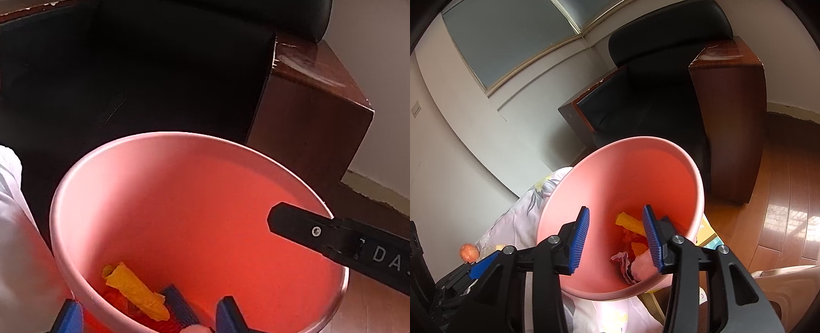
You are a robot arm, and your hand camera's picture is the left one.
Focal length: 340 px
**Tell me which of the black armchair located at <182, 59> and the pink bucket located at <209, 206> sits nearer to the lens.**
The pink bucket

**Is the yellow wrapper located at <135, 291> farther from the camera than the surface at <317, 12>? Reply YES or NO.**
NO

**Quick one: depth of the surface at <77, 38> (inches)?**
34.8 in

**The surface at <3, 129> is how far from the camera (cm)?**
62.5 cm

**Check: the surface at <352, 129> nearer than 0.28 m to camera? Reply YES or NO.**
NO

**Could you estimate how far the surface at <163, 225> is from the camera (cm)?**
36.4 cm

